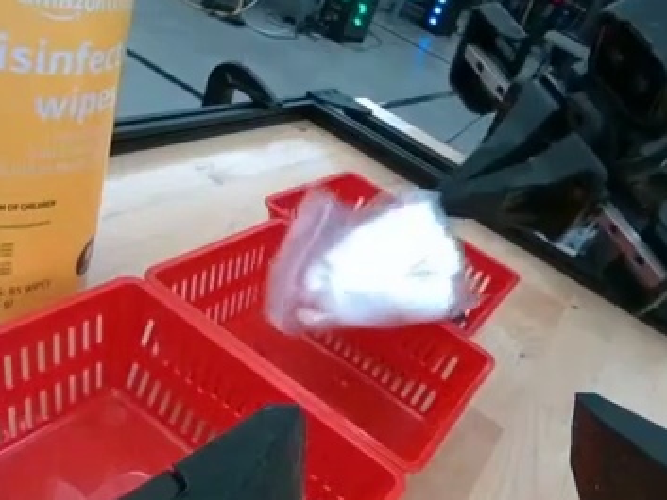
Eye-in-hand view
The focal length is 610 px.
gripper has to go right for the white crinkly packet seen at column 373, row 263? no
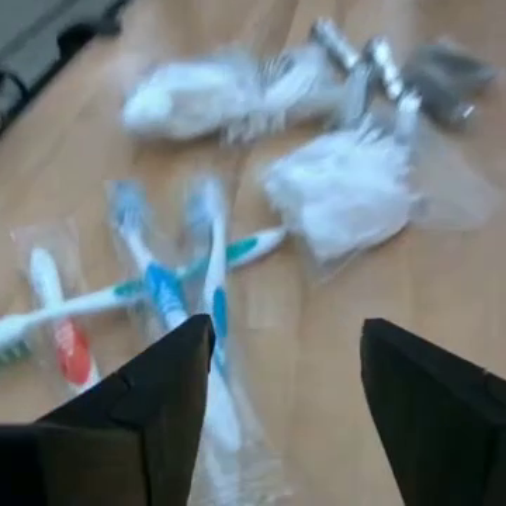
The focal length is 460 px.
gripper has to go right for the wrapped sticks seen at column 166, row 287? no
